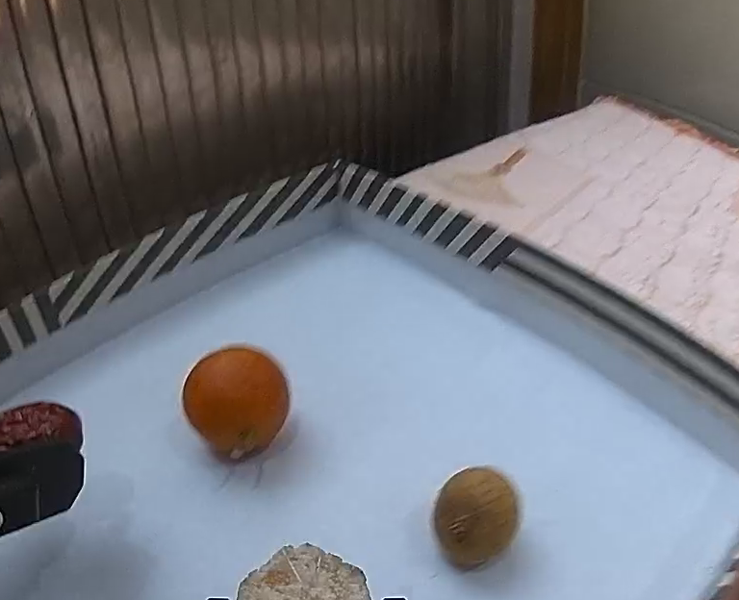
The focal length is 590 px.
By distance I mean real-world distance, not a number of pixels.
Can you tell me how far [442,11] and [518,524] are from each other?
55.1 centimetres

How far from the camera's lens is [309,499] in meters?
0.16

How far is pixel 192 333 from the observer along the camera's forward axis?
0.749 feet

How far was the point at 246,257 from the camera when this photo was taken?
26.2 cm

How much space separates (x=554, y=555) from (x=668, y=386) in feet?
0.26

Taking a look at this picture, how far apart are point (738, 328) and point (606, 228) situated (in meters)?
0.10

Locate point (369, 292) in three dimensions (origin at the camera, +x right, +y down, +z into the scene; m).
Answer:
(0.000, -0.003, 0.249)

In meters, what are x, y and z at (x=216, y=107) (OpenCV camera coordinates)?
(-0.105, -0.146, 0.411)

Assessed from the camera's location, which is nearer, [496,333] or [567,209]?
[496,333]

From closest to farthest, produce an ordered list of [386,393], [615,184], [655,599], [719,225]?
[655,599] < [386,393] < [719,225] < [615,184]

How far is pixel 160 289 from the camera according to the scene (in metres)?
0.23

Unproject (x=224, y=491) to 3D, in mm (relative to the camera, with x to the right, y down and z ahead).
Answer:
(-43, 56, 165)

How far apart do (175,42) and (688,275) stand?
34.0 cm

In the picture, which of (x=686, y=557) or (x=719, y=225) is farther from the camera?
(x=719, y=225)

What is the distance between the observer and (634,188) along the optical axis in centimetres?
37.8

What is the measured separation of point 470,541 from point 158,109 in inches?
13.65

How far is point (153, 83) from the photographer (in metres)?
0.36

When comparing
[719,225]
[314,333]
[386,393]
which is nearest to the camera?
[386,393]

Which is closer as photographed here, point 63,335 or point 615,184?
point 63,335

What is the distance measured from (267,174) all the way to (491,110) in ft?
1.11

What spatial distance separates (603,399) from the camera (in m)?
0.20

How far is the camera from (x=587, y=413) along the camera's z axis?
19.4 cm

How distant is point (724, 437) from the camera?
0.570 feet
